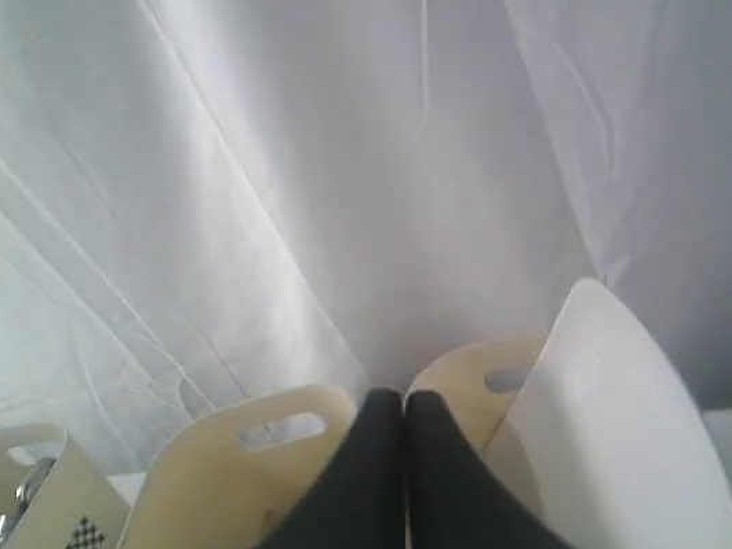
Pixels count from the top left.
farther from viewpoint the plate located at (629, 466) vs point (663, 297) - point (663, 297)
d_depth(point (490, 304), point (643, 371)) - 26 centimetres
point (326, 395) distance from lens - 53 centimetres
point (102, 453) distance from viewpoint - 96 centimetres
farther of point (700, 119) and point (487, 191) - point (487, 191)
